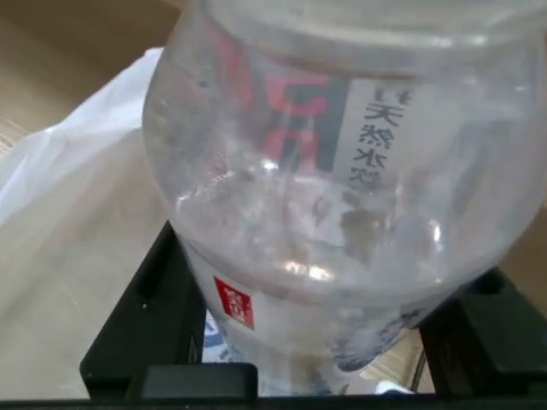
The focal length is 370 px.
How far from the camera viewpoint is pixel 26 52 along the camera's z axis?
420mm

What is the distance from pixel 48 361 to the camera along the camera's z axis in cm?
28.3

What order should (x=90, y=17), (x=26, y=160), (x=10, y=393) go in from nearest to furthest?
1. (x=26, y=160)
2. (x=10, y=393)
3. (x=90, y=17)

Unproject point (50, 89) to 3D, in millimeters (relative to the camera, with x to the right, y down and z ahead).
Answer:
(-245, -127, 401)

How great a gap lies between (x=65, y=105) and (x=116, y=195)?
13.1 cm

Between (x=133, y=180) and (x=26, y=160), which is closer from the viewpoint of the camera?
(x=26, y=160)

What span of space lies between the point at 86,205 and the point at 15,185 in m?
0.143

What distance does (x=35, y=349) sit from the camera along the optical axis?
28.5cm

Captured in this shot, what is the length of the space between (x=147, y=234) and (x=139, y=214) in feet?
0.071

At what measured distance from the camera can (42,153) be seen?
21.4 cm

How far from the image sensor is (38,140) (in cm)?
21.3

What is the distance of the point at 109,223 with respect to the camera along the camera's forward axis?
1.110 ft

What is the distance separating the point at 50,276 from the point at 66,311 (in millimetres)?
35

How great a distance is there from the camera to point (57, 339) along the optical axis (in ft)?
0.951

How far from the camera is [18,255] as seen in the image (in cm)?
31.5

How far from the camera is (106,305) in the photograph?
1.000 feet

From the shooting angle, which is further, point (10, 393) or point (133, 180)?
point (133, 180)

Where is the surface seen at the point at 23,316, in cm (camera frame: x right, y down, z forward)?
(-20.2, 9.0, 29.4)

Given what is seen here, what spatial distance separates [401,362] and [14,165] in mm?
312

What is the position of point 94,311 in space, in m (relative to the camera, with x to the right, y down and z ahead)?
(-0.148, 0.088, 0.302)

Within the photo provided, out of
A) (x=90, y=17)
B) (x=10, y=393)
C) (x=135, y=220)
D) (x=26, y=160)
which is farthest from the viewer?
(x=90, y=17)

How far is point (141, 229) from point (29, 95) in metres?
0.209
